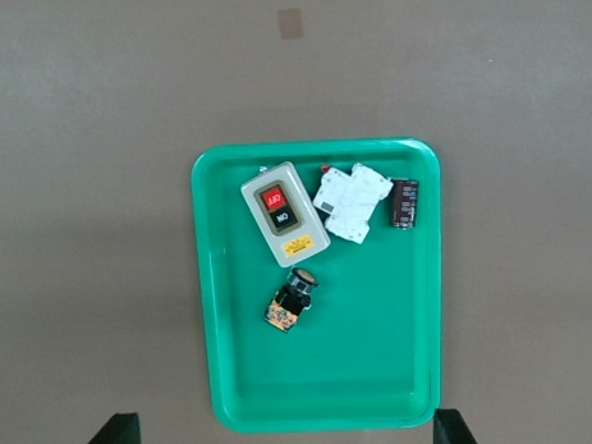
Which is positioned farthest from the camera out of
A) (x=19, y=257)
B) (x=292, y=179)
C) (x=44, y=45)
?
(x=19, y=257)

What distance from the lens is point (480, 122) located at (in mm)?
533

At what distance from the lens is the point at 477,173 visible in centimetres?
54.2

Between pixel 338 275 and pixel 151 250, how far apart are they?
0.218 meters

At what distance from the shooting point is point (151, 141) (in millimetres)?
560

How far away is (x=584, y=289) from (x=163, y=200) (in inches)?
19.60

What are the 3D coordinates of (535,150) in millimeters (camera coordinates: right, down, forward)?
(264, -79, 534)

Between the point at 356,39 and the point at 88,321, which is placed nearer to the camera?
the point at 356,39

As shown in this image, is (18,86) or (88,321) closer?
(18,86)

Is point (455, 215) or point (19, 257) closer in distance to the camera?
point (455, 215)

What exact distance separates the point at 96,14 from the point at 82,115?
0.108 metres

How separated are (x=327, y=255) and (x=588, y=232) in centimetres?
29.9

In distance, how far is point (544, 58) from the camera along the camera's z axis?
0.518m

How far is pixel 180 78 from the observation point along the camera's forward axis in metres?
0.546

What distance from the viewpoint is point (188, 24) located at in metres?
0.537

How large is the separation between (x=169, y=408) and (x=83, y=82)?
39.5cm

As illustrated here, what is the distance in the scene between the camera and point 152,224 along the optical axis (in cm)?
57.5

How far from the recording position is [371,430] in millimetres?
602

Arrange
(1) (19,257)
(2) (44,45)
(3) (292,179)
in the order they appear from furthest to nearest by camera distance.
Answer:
(1) (19,257)
(2) (44,45)
(3) (292,179)

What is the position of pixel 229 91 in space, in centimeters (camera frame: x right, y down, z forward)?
(-7.2, -14.1, 54.5)

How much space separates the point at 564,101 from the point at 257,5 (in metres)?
0.346

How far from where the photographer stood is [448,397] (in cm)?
58.8

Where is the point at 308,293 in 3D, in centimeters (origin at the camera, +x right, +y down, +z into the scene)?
(1.5, 8.1, 55.5)
